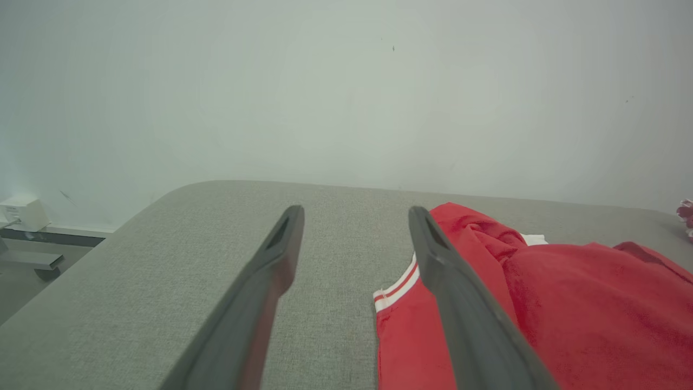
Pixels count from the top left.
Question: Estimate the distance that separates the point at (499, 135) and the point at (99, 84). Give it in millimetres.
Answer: 930 mm

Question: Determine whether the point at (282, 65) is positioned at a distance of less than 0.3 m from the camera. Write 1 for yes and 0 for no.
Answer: 0

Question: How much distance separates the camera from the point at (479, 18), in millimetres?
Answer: 506 mm

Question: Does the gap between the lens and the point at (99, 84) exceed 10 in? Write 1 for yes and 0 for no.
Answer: 1

